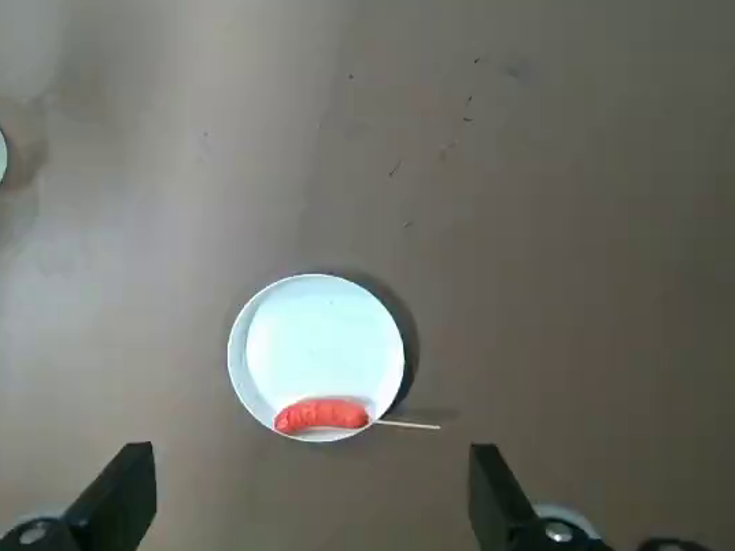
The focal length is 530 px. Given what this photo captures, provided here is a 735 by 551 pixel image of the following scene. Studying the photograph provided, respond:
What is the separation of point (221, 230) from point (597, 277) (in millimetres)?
388

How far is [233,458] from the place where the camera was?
59.3cm

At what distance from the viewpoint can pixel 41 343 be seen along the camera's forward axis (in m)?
0.567

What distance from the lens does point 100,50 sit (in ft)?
1.664

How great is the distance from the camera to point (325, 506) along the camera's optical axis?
0.603 metres

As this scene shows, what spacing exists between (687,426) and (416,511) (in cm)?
30.6

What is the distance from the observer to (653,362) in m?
0.567

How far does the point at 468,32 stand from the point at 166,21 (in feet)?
0.961

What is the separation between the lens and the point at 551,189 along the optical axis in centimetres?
53.3

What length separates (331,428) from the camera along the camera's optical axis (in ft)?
1.873

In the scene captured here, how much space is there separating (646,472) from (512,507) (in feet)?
1.899

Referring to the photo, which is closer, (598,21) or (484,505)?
(484,505)

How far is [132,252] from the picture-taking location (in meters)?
0.547

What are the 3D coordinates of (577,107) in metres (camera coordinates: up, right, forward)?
(0.163, 0.203, 0.518)

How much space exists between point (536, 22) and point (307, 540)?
0.602 m

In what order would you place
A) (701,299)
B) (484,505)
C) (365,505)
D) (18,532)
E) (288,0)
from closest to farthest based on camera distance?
(18,532) → (484,505) → (288,0) → (701,299) → (365,505)

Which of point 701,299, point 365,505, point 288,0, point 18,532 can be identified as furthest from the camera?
point 365,505

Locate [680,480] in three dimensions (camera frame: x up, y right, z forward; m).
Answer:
(-0.222, 0.339, 0.592)

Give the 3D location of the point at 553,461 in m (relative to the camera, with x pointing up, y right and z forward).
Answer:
(-0.203, 0.202, 0.591)

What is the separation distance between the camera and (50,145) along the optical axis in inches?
20.69

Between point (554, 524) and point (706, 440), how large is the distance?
1.970 feet

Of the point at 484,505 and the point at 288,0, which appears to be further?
the point at 288,0

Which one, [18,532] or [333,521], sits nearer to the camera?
[18,532]
